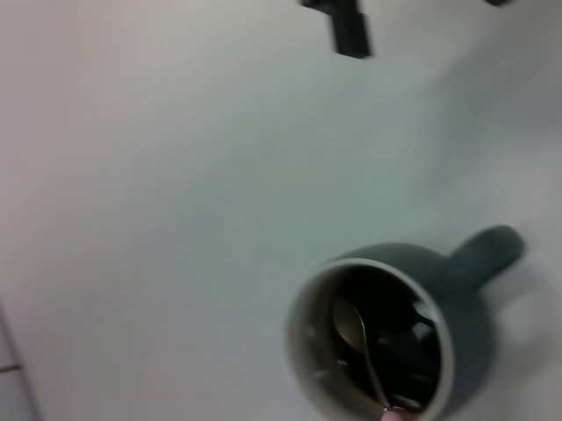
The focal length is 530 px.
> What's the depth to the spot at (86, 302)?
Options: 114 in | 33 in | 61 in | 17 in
17 in
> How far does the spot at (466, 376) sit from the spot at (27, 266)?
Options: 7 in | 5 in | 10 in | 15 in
15 in
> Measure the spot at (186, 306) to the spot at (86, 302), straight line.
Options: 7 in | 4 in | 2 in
4 in
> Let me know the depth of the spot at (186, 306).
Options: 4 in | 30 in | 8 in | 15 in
15 in
